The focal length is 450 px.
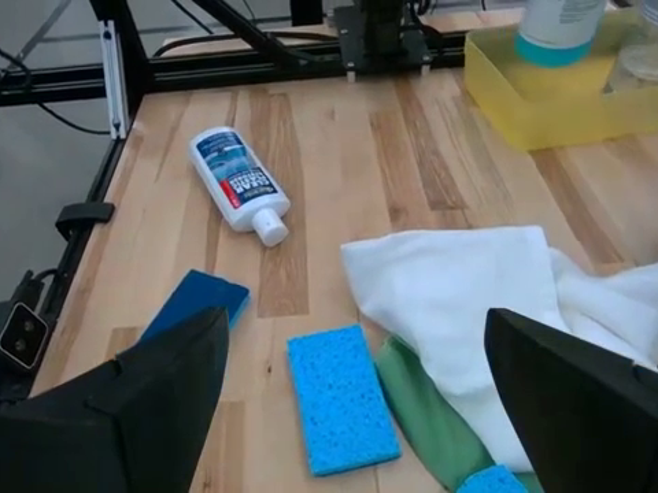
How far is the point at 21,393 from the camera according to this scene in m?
0.351

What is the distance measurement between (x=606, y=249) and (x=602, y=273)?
0.031m

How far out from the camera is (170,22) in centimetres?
267.0

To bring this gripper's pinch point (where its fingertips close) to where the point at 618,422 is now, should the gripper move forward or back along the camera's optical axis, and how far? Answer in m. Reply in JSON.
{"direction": "back", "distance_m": 0.043}

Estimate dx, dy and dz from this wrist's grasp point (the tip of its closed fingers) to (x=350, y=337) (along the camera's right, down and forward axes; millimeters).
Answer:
(9, 54, 249)

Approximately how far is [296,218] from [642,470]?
422 mm

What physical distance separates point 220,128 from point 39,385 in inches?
12.87

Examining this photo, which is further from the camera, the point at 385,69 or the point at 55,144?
the point at 55,144

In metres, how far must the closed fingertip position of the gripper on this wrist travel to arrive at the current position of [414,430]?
0.248

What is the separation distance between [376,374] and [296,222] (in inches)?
7.54

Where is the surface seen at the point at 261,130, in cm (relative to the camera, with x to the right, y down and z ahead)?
(-8.9, -15.1, 58.1)

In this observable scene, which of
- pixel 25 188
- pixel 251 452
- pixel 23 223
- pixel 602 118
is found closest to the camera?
pixel 251 452

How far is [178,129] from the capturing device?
59.4 cm

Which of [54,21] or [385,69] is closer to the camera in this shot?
[385,69]

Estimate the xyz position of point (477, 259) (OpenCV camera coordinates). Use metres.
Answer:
(0.120, 0.010, 0.362)

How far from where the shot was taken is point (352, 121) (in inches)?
23.12

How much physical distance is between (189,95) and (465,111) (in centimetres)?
39.1

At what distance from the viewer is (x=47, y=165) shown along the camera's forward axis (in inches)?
73.97

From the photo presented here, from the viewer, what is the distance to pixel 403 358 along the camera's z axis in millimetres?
350

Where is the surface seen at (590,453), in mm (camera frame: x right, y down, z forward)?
(42, 34, 73)

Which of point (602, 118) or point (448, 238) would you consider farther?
point (602, 118)

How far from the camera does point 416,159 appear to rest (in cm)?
52.8

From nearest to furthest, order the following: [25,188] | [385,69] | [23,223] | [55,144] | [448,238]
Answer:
1. [448,238]
2. [385,69]
3. [23,223]
4. [25,188]
5. [55,144]

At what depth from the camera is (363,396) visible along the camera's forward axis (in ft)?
1.077

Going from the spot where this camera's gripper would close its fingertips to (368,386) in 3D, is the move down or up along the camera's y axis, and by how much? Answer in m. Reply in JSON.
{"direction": "down", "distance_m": 0.086}

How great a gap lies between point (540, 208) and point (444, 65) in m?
0.305

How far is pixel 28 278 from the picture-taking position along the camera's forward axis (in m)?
0.386
